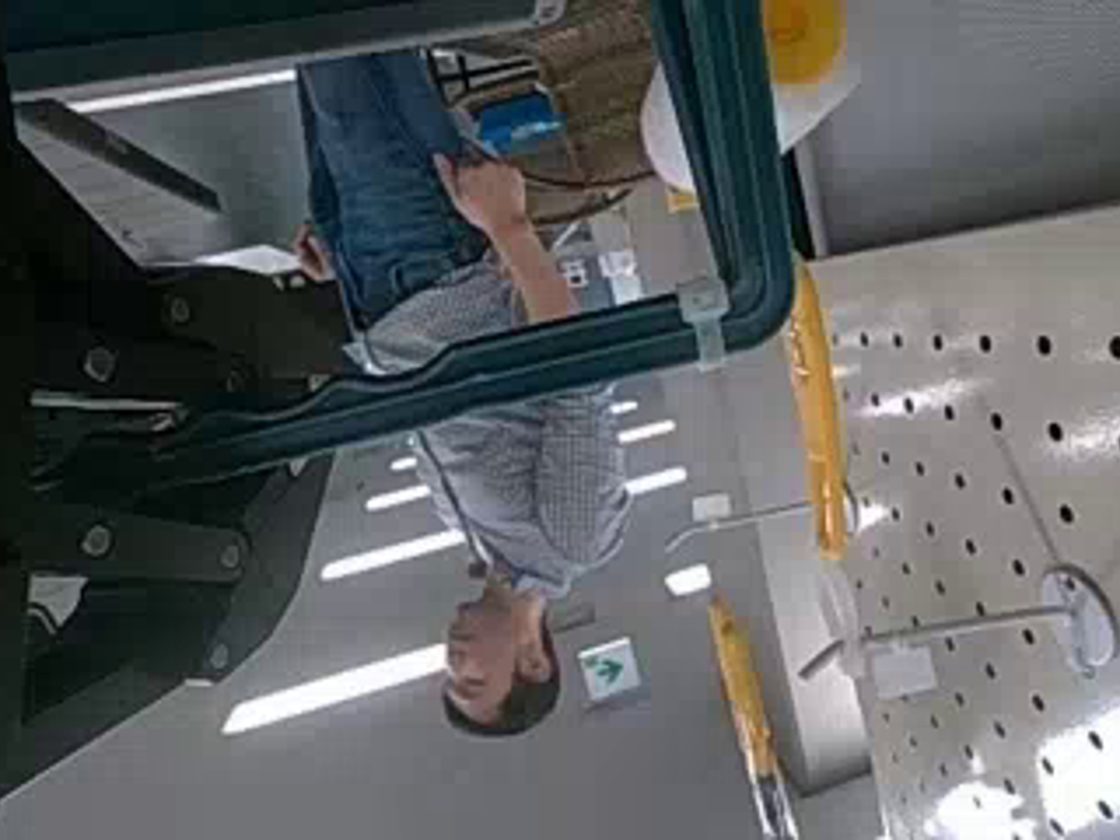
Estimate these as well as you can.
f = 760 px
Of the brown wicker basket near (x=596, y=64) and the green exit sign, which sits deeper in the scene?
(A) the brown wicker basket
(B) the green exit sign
B
